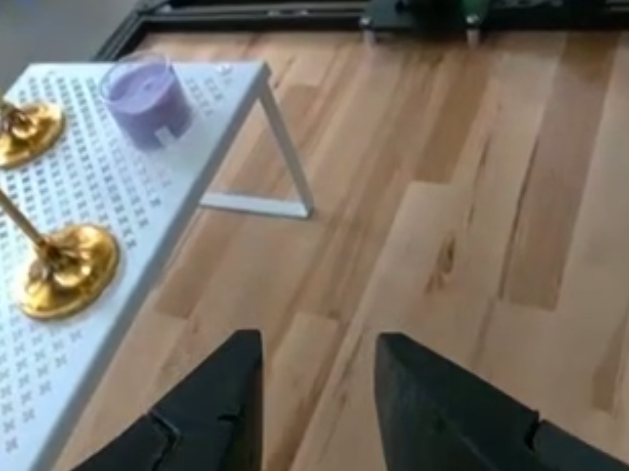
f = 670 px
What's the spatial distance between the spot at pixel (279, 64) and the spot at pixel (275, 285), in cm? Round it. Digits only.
30
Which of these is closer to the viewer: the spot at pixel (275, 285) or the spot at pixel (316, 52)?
spot at pixel (275, 285)
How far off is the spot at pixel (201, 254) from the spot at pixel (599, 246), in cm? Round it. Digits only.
32
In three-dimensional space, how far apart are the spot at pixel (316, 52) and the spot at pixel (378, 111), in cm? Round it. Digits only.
13
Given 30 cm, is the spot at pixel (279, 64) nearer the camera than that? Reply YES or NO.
NO
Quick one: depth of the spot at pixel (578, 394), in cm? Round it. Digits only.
42
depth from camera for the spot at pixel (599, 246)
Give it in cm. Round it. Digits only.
49
